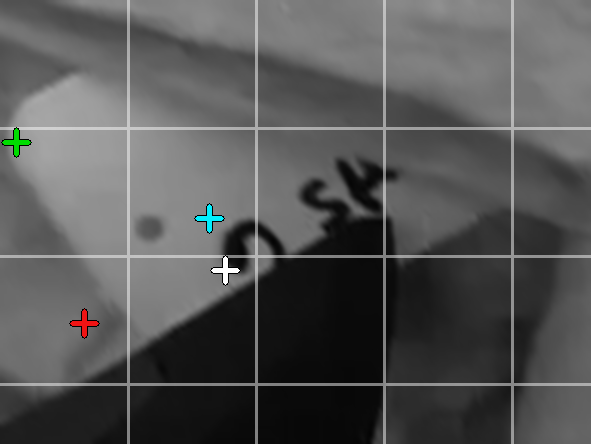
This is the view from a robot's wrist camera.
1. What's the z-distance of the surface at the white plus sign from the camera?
Roughly 108mm.
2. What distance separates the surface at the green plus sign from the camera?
Roughly 114mm.
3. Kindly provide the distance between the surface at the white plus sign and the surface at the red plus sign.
Roughly 18mm.
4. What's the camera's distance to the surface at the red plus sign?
Roughly 116mm.
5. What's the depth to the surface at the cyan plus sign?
Roughly 108mm.
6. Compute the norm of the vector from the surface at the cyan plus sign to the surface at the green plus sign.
Roughly 23mm.
